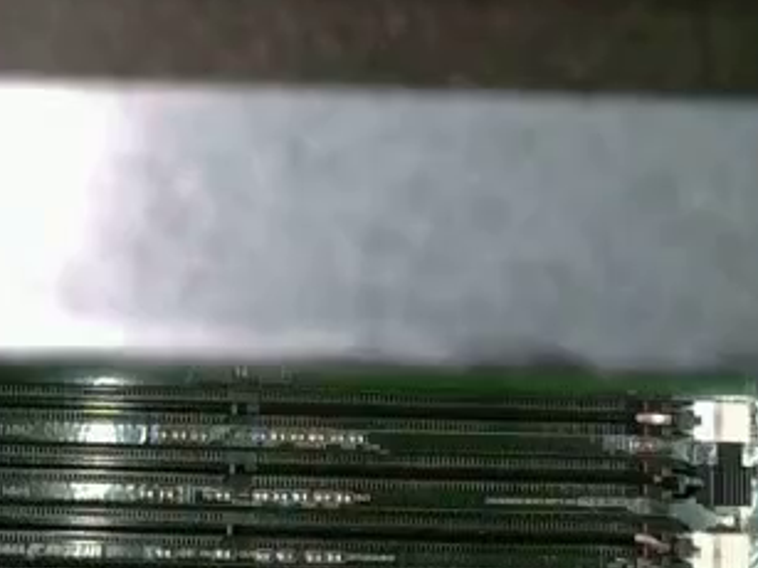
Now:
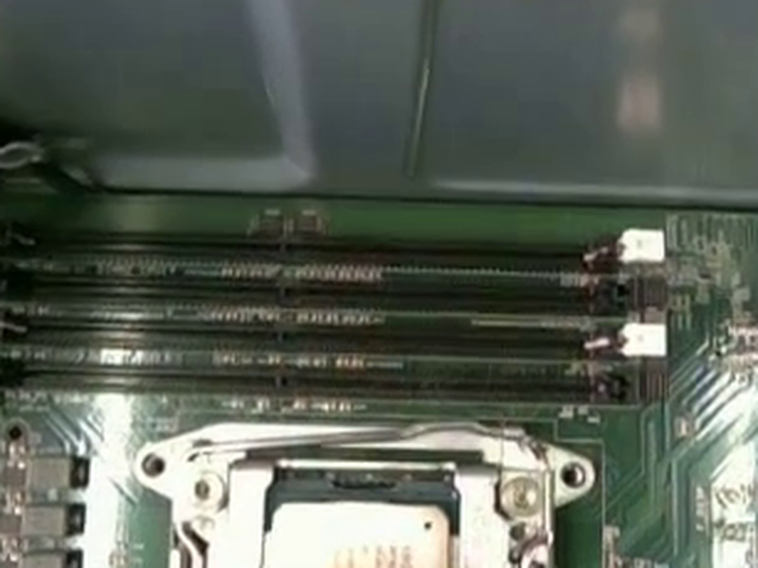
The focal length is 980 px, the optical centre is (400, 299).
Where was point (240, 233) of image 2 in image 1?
[176, 384]
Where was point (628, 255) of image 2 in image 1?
[701, 432]
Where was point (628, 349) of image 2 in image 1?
[698, 563]
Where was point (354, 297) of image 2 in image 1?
[328, 473]
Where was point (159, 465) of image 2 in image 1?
out of view
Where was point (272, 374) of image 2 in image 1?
out of view
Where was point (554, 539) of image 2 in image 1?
out of view
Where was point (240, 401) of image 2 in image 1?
out of view
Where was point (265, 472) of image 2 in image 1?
out of view
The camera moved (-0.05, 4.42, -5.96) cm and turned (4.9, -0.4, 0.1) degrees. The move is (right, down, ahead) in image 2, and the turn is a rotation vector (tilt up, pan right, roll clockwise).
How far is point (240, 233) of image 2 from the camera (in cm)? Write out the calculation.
Same point in image 1: (176, 384)
Lens distortion: small
Without the rotation = (176, 384) rotated by (-4.9, 0.4, -0.1) degrees = (181, 469)
Parallax in y = 469 − 233 = 236 px
Pixels from centre = 469 − 299 = 170 px
Depth = (focal length × move down − pixels from centre × move ahead) ÷ parallax = (980 × 4.42 − 170 × (-5.96)) ÷ 236 = (4331.6 − (-1013.2)) ÷ 236 = 5344.8 ÷ 236 = 22.6 cm
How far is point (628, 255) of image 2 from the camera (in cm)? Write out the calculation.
Same point in image 1: (701, 432)
Lens distortion: small
Without the rotation = (701, 432) rotated by (-4.9, 0.4, -0.1) degrees = (714, 518)
Parallax in y = 518 − 255 = 263 px
Pixels from centre = 518 − 299 = 219 px
Depth = (focal length × move down − pixels from centre × move ahead) ÷ parallax = (980 × 4.42 − 219 × (-5.96)) ÷ 263 = (4331.6 − (-1305.24)) ÷ 263 = 5636.84 ÷ 263 = 21.4 cm
